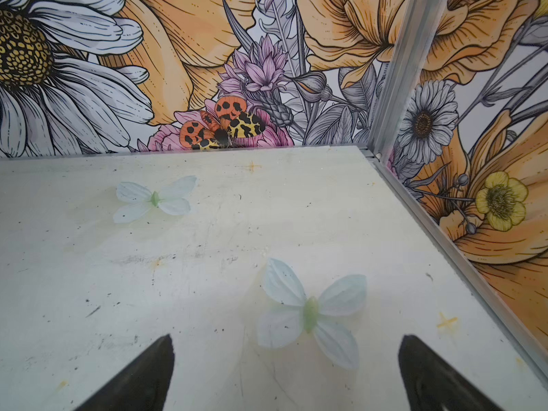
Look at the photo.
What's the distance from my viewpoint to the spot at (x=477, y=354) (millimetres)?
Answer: It's 176 mm away.
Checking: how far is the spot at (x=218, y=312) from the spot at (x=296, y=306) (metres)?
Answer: My estimate is 0.069 m.
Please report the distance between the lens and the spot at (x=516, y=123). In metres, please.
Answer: Estimated at 0.242 m.
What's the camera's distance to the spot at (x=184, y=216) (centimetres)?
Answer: Around 28.9 cm.
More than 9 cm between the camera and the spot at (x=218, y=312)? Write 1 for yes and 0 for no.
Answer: 1
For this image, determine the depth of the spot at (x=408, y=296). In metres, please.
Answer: I'd say 0.213 m.
